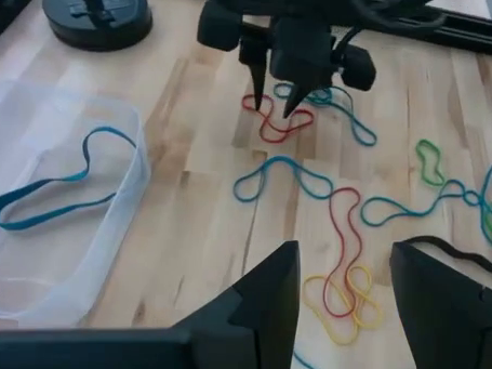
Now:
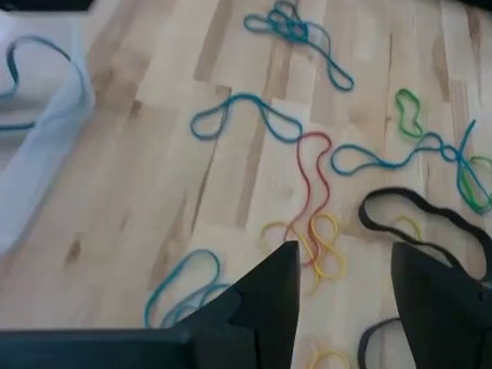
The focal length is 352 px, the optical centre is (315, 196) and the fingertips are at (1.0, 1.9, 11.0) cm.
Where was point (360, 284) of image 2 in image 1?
[397, 332]
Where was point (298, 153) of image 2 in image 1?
[331, 208]
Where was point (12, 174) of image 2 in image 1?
[95, 242]
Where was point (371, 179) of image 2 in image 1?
[399, 229]
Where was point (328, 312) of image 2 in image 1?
[368, 360]
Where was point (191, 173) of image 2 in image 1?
[237, 234]
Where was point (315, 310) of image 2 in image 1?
[355, 358]
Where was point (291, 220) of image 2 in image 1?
[328, 272]
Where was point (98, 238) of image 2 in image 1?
[160, 299]
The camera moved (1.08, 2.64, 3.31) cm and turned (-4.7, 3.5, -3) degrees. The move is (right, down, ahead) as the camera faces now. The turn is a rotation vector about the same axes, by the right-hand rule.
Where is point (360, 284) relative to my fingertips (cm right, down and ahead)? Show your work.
Same point in image 1: (397, 332)
Lens distortion: small
Corrected for the turn = (397, 332) rotated by (4.7, -3.5, 3) degrees = (367, 302)
Parallax in y = 302 − 284 = 18 px
Pixels from centre = 302 − 196 = 106 px
Depth = (focal length × move down − pixels from centre × move ahead) / parallax = (352 × 2.64 − 106 × 3.31) / 18 = (929.28 − 350.86) / 18 = 578.42 / 18 = 32.1 cm
Right of the camera = (x − centre x) × depth / focal length = (360 − 315) × 32.1 / 352 = 4.1 cm
Down from the camera = (y − centre y) × depth / focal length = (284 − 196) × 32.1 / 352 = 8.0 cm
Offset = (right, down, depth) − fingertips = (4.1, 8.0, 32.1) − (1.0, 1.9, 11.0) = (3.1, 6.1, 21.1) cm
Would the fingertips close on that exact spot? no
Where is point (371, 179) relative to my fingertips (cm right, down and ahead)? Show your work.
Same point in image 1: (399, 229)
Lens distortion: small
Corrected for the turn = (399, 229) rotated by (4.7, -3.5, 3) degrees = (375, 204)
Parallax in y = 204 − 179 = 25 px
Pixels from centre = 204 − 196 = 8 px
Depth = (focal length × move down − pixels from centre × move ahead) / parallax = (352 × 2.64 − 8 × 3.31) / 25 = (929.28 − 26.48) / 25 = 902.8 / 25 = 36.1 cm
Right of the camera = (x − centre x) × depth / focal length = (371 − 315) × 36.1 / 352 = 5.7 cm
Down from the camera = (y − centre y) × depth / focal length = (179 − 196) × 36.1 / 352 = -1.7 cm
Offset = (right, down, depth) − fingertips = (5.7, -1.7, 36.1) − (1.0, 1.9, 11.0) = (4.7, -3.6, 25.1) cm
Would the fingertips close on that exact spot? no
